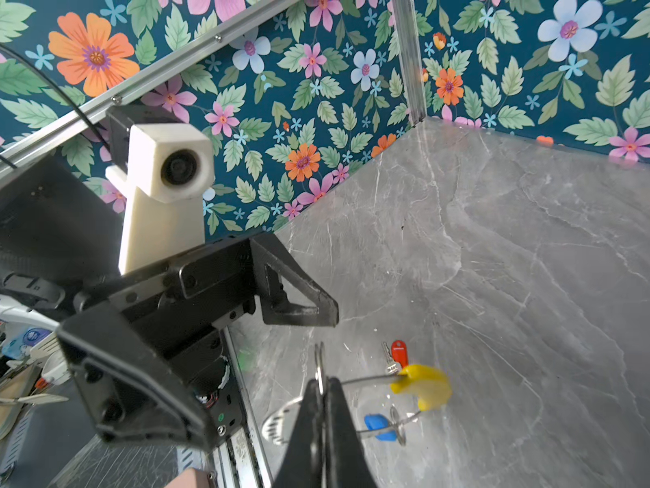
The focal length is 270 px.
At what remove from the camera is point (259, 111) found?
24.68 inches

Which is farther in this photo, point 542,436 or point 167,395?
point 542,436

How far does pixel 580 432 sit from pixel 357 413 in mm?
235

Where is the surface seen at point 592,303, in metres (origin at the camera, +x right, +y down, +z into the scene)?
(0.336, 0.070, 0.349)

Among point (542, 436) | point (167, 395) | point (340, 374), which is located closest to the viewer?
point (167, 395)

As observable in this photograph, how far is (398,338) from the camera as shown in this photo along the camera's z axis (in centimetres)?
41.5

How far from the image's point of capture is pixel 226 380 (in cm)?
46.8

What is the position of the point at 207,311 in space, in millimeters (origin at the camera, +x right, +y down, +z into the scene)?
(-78, 42, 183)

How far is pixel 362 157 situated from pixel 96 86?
0.624 meters

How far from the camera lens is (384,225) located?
0.569m

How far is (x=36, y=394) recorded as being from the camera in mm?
625

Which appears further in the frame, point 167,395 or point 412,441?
point 412,441

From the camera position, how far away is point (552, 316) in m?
0.357

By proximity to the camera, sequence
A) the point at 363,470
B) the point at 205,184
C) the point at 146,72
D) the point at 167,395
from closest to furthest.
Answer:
the point at 363,470 → the point at 167,395 → the point at 205,184 → the point at 146,72

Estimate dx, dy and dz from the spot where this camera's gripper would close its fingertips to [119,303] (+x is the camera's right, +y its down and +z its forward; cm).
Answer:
(-10.3, -1.9, 4.3)

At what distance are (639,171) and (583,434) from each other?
0.404 metres

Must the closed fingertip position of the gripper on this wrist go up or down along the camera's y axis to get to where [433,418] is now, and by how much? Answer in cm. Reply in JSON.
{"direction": "down", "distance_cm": 14.9}

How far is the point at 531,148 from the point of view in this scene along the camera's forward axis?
1.811 feet

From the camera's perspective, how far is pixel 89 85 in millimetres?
471

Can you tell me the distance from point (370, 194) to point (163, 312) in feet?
1.813

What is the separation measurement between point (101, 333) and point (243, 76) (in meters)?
0.601

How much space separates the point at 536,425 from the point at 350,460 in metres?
0.353

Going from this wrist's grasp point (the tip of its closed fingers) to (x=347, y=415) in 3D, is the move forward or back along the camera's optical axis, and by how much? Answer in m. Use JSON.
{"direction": "back", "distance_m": 0.021}

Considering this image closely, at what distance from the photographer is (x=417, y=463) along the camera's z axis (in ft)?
1.046

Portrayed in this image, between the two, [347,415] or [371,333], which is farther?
[371,333]

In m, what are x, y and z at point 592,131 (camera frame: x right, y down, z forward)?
(0.482, -0.191, 0.491)

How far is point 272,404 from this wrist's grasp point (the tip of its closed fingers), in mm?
383
